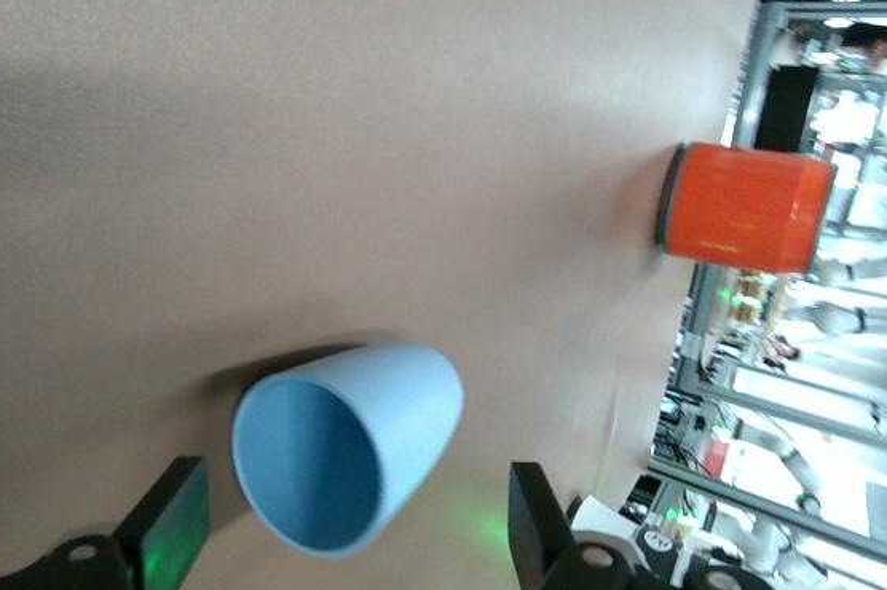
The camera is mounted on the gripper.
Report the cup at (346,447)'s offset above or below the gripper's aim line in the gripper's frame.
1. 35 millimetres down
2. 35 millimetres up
1
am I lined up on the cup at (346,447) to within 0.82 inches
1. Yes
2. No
2
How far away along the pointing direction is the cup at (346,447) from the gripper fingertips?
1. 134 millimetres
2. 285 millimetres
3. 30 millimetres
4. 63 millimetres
1
